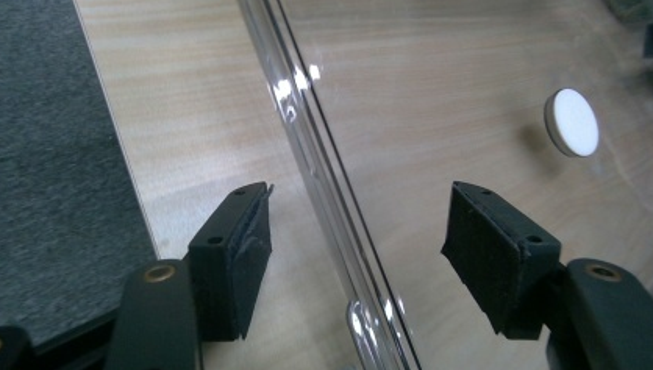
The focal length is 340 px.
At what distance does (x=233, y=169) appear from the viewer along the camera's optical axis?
0.11 meters

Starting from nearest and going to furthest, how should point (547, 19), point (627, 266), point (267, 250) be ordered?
point (267, 250) < point (627, 266) < point (547, 19)

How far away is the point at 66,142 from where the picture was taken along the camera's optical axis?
68.3 centimetres

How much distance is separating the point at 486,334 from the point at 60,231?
0.75m

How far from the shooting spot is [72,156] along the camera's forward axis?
0.68 meters

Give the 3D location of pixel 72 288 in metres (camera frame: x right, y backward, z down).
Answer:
(-0.454, -0.601, 0.184)

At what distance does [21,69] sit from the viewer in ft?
2.31

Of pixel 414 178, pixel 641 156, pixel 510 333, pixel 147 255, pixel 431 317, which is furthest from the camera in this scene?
pixel 147 255

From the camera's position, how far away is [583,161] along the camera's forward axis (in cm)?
19.7

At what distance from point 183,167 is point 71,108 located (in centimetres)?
79.7

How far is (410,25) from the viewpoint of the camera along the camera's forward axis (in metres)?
0.18

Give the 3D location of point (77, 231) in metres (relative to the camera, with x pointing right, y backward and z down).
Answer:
(-0.469, -0.633, 0.088)

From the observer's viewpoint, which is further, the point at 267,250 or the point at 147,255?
the point at 147,255

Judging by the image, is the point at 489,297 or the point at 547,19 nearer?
the point at 489,297

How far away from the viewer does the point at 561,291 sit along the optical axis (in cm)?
6.1

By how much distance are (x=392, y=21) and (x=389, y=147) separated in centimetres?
7.9

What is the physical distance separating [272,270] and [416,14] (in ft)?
0.53

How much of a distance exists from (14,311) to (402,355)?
730mm

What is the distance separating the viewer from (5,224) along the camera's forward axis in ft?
1.97

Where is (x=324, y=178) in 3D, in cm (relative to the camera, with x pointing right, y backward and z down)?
(-0.1, -12.3, -0.2)

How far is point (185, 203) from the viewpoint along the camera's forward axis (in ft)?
0.33

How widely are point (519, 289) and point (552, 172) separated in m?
0.14
